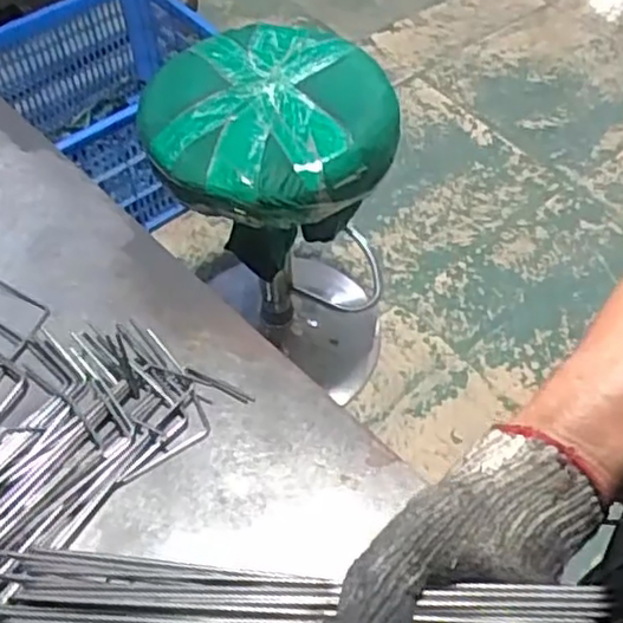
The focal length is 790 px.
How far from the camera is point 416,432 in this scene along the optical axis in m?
1.347

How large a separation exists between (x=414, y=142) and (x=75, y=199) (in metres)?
1.152

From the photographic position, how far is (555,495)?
13.49 inches

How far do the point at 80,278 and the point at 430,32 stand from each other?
5.022 ft

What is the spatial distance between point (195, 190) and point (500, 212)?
0.858 m

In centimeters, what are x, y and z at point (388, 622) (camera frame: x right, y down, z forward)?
(2.8, 11.3, 29.0)

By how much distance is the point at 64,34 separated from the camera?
1.600 metres

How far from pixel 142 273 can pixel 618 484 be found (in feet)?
1.433

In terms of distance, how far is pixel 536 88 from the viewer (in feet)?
5.907

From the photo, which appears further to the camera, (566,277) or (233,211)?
(566,277)

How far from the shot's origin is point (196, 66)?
104.0 centimetres

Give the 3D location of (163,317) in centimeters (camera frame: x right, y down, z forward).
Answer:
(-11.9, 0.5, 63.8)

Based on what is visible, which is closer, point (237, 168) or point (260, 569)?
point (260, 569)

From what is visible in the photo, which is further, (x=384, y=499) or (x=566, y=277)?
(x=566, y=277)

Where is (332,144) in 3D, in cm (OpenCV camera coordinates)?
(2.6, -20.2, 94.5)

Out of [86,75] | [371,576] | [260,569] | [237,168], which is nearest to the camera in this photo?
[371,576]

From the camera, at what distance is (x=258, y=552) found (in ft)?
1.733

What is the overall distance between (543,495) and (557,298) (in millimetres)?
1208

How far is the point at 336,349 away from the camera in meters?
1.414

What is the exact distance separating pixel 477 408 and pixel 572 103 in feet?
2.807

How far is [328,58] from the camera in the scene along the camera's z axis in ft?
3.363

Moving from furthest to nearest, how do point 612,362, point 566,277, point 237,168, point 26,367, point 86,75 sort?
point 86,75 > point 566,277 > point 237,168 > point 26,367 > point 612,362

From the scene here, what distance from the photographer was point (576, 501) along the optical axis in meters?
0.346
